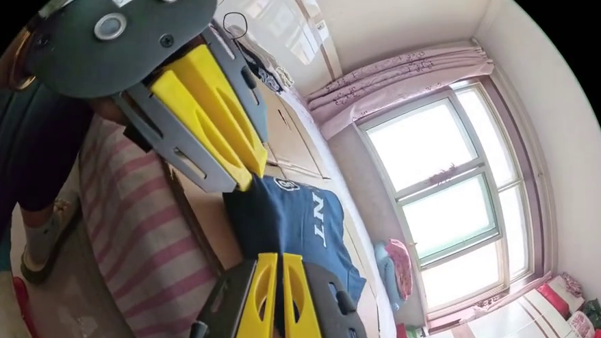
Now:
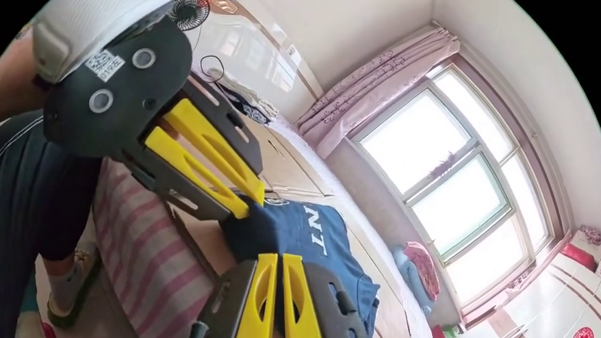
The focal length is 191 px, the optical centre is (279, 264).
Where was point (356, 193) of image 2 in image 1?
[350, 180]
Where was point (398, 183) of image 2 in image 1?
[394, 180]
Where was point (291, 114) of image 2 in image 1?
[304, 87]
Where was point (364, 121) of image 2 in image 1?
[376, 112]
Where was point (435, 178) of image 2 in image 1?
[432, 184]
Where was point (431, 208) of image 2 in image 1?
[421, 212]
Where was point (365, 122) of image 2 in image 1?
[376, 113]
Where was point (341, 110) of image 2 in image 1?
[355, 95]
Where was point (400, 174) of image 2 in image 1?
[397, 172]
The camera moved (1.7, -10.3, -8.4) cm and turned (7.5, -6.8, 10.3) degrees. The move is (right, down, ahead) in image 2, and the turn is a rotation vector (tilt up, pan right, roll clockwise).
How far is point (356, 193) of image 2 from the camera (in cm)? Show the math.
In image 1: (350, 180)
Lens distortion: too large to triangulate
Depth ~ 660.7 cm
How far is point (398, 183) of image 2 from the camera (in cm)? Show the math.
In image 1: (394, 180)
Lens distortion: too large to triangulate
Depth ~ 599.9 cm
